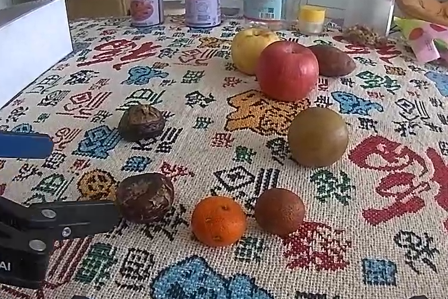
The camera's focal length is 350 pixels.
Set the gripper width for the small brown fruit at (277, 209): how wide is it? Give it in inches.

That'd be about 1.2 inches.

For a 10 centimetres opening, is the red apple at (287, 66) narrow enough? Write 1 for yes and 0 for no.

1

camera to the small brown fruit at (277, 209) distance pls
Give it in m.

Around 0.215 metres.

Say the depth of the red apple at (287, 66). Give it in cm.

About 33.4 centimetres from the camera.

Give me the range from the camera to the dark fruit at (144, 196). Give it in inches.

It's 8.6 inches away.

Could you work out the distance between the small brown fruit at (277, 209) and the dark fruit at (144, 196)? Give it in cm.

Roughly 8.4 centimetres in a straight line.

